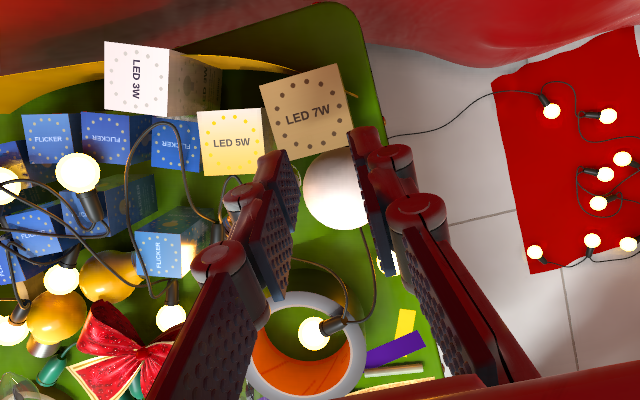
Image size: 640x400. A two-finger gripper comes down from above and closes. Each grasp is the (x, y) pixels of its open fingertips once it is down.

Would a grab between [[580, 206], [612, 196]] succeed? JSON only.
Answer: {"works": false, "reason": "finger_hits_object"}

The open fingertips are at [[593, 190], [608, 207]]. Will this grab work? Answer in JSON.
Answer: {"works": true}

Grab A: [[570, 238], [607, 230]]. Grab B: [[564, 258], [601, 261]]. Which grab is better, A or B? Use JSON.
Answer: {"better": "A", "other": "slips"}

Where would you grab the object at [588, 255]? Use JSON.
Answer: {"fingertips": [[573, 233], [604, 252]]}

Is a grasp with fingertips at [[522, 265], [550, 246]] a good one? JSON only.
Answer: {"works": true}

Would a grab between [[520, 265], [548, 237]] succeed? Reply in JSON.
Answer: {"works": true}

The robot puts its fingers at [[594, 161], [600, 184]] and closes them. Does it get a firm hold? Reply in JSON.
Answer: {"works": true}

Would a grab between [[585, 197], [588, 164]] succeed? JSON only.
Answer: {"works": false, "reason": "slips"}

